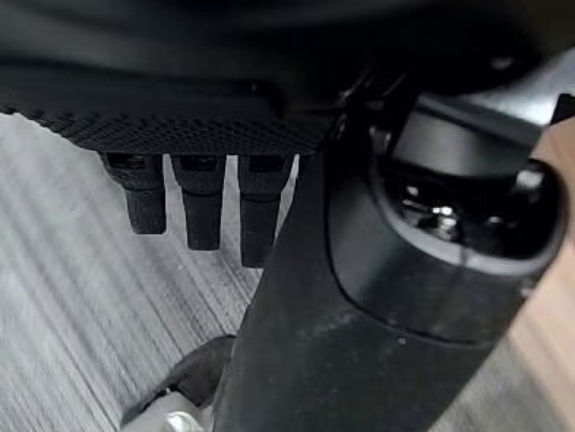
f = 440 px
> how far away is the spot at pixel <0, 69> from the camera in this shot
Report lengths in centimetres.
5.4 cm
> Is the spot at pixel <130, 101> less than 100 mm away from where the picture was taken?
yes
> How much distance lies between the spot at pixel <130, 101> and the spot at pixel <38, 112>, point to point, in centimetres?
1.7 cm
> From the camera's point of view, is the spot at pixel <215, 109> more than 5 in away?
no
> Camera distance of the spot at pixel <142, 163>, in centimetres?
12.3 cm
